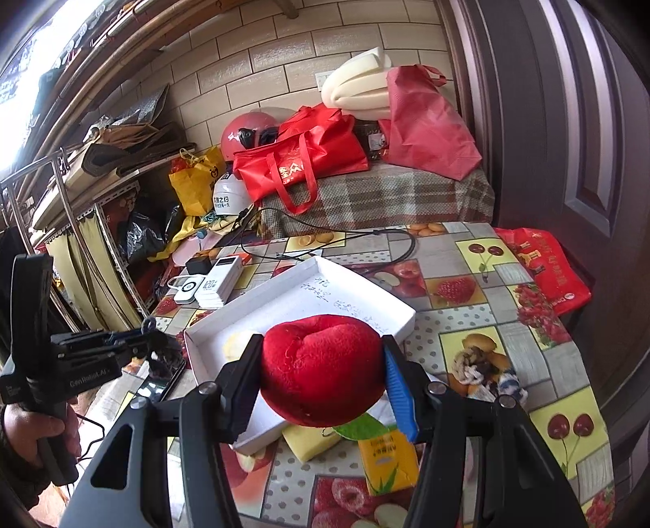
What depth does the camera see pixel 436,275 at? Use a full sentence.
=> Pixel 436,275 sits 44.1 centimeters from the camera.
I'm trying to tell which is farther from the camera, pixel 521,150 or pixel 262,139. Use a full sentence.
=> In this photo, of pixel 521,150 and pixel 262,139, the more distant one is pixel 262,139.
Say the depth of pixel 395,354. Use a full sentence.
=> Pixel 395,354 sits 9.8 centimeters from the camera.
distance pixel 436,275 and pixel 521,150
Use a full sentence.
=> Taking depth into account, pixel 436,275 and pixel 521,150 are 50.9 centimeters apart.
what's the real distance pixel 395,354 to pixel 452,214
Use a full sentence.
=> As the crow flies, pixel 395,354 to pixel 452,214 is 66.2 centimeters.
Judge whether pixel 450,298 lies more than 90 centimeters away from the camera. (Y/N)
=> N
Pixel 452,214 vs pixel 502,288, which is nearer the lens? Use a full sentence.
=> Of pixel 502,288 and pixel 452,214, the one nearer the lens is pixel 502,288.
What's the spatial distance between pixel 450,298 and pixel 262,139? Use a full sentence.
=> The distance from pixel 450,298 to pixel 262,139 is 74.7 centimeters.
